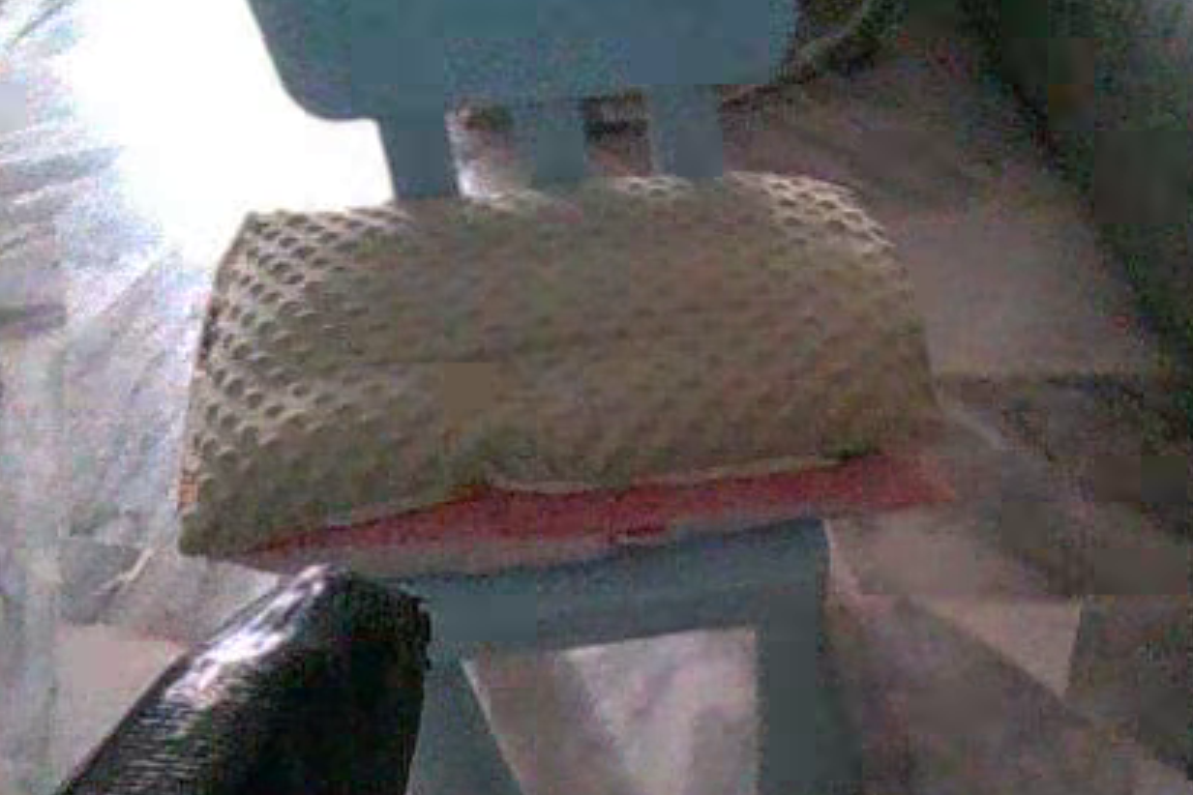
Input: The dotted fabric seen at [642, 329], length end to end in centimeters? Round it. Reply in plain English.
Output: Around 42cm long.
